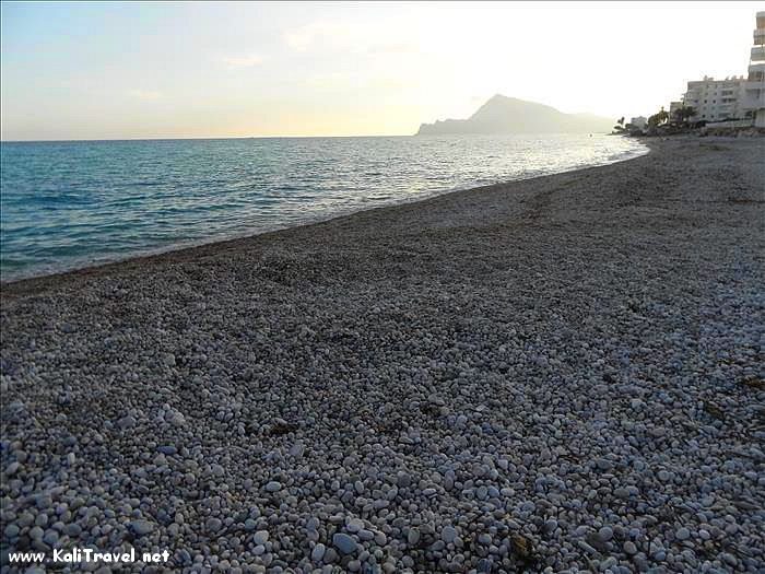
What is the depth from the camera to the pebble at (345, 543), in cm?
353.3
